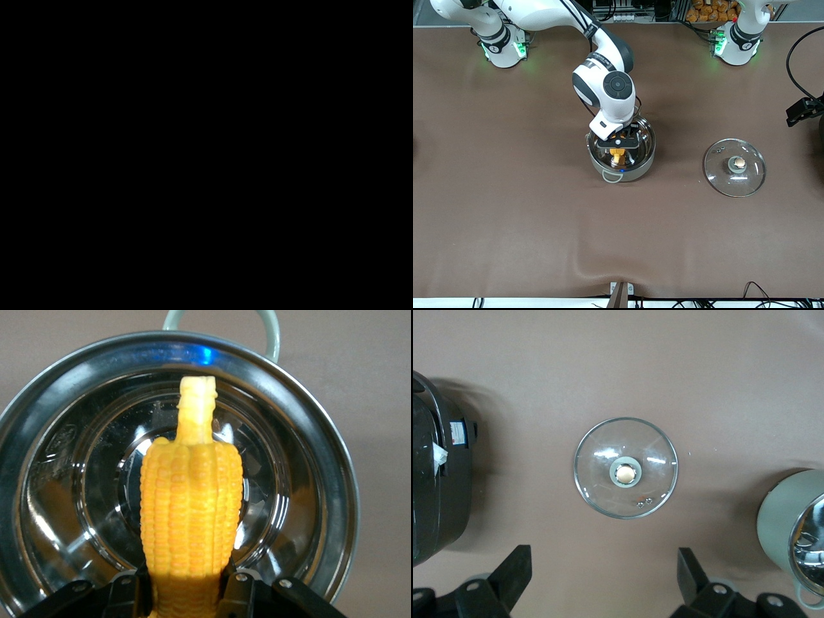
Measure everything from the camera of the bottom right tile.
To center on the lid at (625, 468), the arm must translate right.
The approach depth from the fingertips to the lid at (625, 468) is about 36 centimeters.
